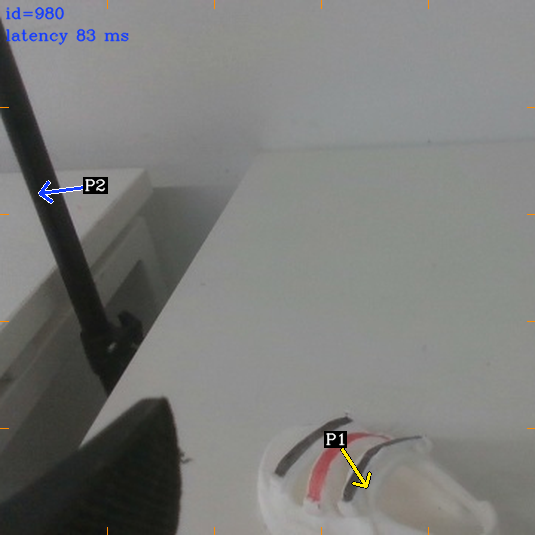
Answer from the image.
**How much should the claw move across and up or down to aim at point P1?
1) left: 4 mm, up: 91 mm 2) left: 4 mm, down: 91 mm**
2) left: 4 mm, down: 91 mm

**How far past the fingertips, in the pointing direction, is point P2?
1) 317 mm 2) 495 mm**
1) 317 mm

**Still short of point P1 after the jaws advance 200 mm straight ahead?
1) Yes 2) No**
2) No

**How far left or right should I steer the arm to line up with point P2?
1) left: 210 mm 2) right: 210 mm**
1) left: 210 mm

